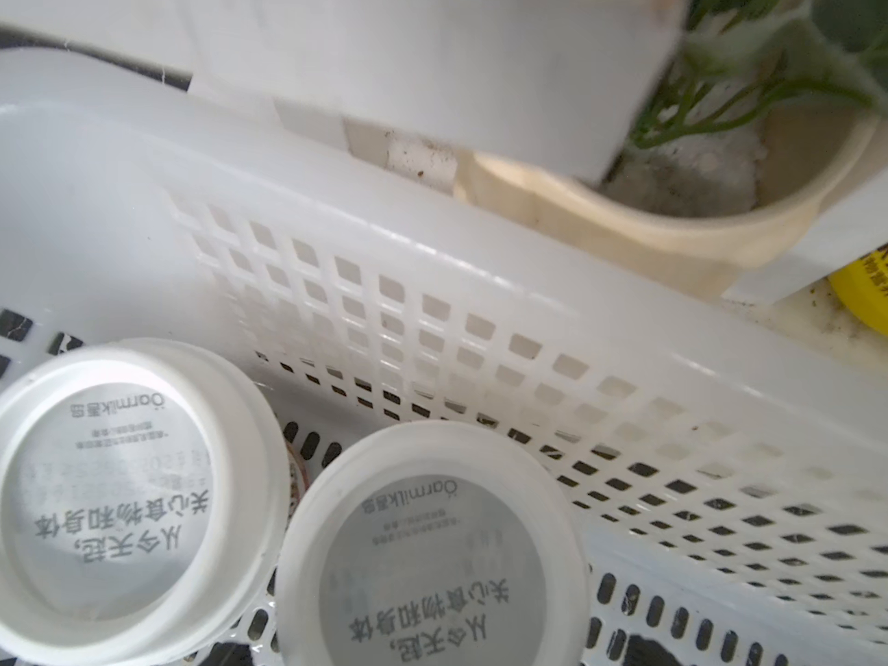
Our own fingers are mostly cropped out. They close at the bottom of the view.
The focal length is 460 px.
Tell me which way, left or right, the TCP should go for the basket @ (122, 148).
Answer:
Left.
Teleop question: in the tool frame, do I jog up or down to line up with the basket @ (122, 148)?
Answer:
Up.
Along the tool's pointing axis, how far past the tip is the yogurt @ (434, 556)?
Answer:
17 millimeters.
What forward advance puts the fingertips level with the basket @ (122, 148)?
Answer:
45 millimeters.
